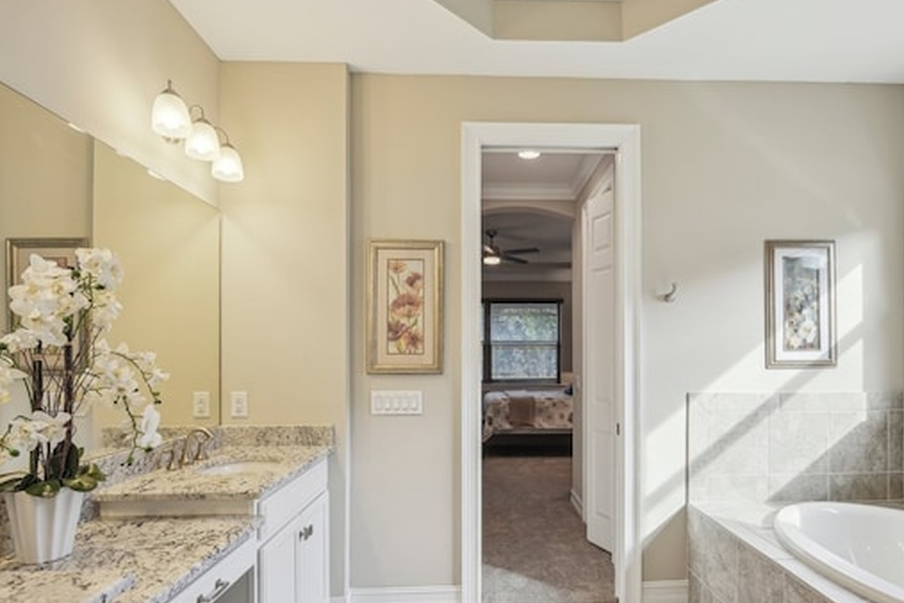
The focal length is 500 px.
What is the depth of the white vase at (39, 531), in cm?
117.8
